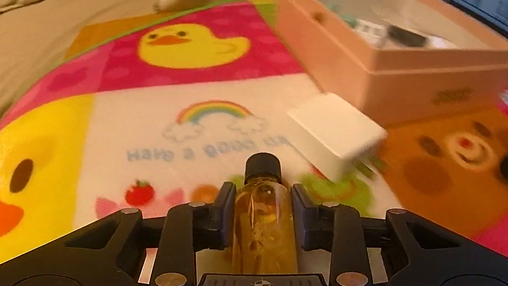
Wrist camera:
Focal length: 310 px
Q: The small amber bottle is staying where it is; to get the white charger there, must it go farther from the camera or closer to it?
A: closer
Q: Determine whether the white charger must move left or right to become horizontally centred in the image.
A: left
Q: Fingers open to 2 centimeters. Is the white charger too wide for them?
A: yes
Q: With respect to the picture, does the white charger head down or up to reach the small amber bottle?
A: down
